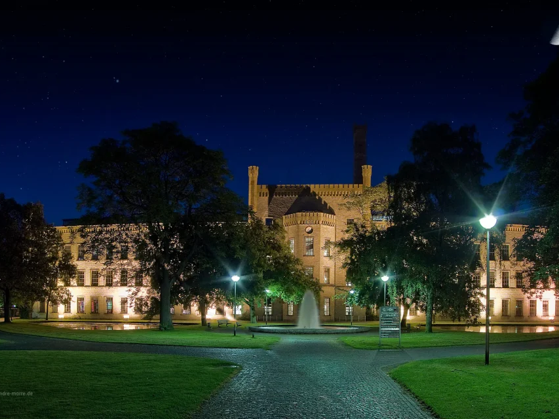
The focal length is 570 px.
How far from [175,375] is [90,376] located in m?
2.23

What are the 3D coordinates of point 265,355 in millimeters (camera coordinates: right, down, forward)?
(-531, 5678, 22184)

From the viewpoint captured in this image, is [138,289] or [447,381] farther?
[138,289]

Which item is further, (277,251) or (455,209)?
(277,251)

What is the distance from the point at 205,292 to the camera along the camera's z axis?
4332cm

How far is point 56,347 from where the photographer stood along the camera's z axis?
25.4m

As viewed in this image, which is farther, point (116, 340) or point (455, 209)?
point (455, 209)

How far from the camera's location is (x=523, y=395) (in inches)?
505

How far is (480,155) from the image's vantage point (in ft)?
124

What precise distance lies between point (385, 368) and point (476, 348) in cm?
869

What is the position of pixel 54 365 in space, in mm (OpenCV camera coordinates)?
(-6815, 4727, 17413)

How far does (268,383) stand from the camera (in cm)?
1505

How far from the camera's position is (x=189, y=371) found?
651 inches

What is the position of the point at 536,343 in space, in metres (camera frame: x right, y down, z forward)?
(13.39, 6.99, 29.59)

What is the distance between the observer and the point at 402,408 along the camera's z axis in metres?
12.1

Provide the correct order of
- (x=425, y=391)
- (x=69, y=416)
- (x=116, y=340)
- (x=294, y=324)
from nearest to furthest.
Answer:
(x=69, y=416)
(x=425, y=391)
(x=116, y=340)
(x=294, y=324)

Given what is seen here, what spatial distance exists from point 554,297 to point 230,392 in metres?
63.3

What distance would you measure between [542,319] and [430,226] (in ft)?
125

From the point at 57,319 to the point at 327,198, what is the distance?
34.7m

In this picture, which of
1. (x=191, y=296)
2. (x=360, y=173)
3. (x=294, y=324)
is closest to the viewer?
(x=191, y=296)

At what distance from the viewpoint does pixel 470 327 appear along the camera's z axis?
52338mm

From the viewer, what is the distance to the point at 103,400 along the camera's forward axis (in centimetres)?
1203

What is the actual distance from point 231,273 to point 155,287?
20.6 ft
